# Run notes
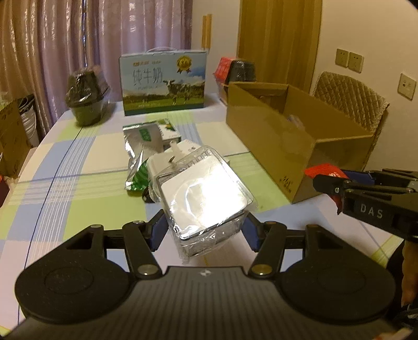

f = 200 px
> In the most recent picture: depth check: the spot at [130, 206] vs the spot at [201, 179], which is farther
the spot at [130, 206]
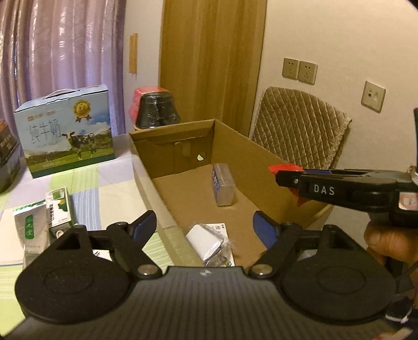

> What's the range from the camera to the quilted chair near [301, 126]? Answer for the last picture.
around 685 mm
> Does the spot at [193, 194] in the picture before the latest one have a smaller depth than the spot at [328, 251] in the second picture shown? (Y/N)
N
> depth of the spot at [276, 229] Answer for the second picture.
around 99 mm
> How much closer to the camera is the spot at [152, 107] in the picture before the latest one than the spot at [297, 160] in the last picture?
118 mm
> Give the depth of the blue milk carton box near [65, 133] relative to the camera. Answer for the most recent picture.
around 399 mm
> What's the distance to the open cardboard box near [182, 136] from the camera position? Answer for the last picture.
around 435 mm
